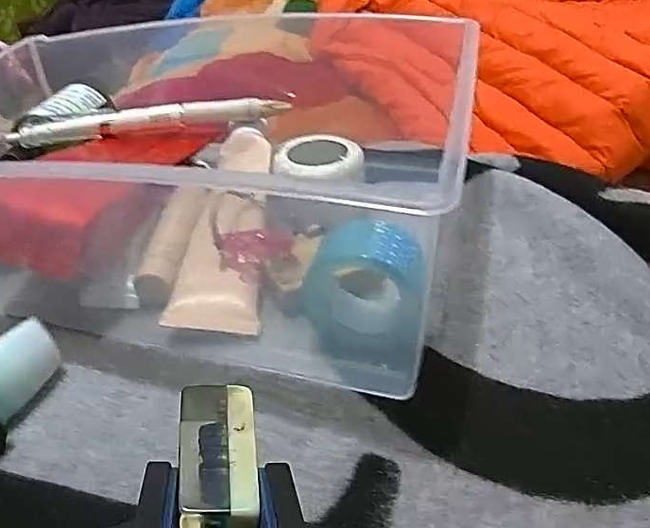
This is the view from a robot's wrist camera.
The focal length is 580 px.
Of the two, pixel (576,378) and pixel (15,305), the one nearest the camera is pixel (576,378).
Pixel (527,314) and pixel (212,178) are 0.125 meters apart.
The distance from pixel (576,378) to pixel (4,252) is 0.202 meters.
Of pixel (527,314) and pixel (212,178), the one farther from the camera is pixel (527,314).
